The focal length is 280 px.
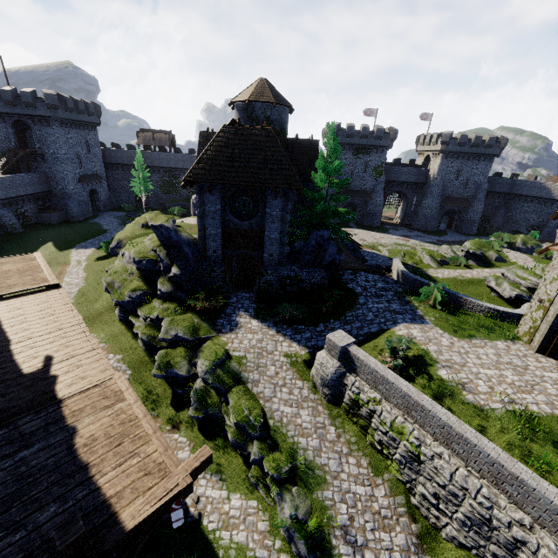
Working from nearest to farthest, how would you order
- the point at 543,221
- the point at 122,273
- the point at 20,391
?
the point at 20,391, the point at 122,273, the point at 543,221

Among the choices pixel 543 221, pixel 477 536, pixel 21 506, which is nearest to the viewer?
pixel 21 506

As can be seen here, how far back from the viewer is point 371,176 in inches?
2061

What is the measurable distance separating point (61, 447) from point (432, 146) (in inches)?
2555

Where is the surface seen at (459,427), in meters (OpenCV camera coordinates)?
(6.03, 4.96, 9.30)

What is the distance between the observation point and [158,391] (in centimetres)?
1503

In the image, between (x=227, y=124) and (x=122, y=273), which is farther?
(x=122, y=273)

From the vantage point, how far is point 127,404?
7.32 meters

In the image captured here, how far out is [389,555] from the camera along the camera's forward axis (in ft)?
30.6

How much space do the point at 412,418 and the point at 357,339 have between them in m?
4.98

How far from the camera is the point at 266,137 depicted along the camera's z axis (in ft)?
56.3

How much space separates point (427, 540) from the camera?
9.84 m

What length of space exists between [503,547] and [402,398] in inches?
180

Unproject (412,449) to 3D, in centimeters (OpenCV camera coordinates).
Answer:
(488, 622, 1018)

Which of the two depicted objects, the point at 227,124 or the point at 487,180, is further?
the point at 487,180

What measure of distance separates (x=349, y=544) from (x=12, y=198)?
165ft

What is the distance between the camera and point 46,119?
38.6 meters

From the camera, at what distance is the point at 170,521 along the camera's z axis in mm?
10039

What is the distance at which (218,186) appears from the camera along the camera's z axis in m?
17.0

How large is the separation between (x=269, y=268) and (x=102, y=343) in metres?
11.8

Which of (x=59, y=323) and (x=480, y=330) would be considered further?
(x=480, y=330)

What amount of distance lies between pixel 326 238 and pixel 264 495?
14.4 metres

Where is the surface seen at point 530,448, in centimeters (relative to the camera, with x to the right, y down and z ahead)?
(809, 546, 898)
